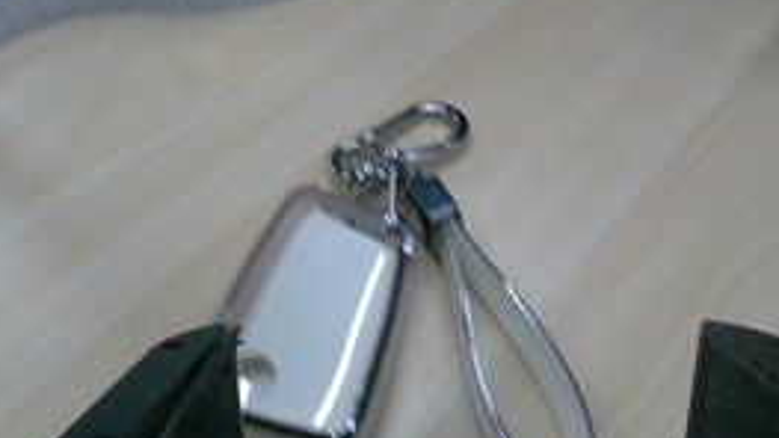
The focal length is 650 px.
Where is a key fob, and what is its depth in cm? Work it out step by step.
Pixel: (312, 306)
Opposite edges: (226, 302), (396, 344)
Size in pixels = sqrt((396 - 226)**2 + (344 - 302)**2) = 175 px
Physical size ~ 4.2 cm
Distance = focal length * physical size / size in pixels = 650 * 4.2 / 175 = 15.6 cm
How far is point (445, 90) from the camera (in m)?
0.21
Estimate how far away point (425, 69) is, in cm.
21.2
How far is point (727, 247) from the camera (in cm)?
17.9
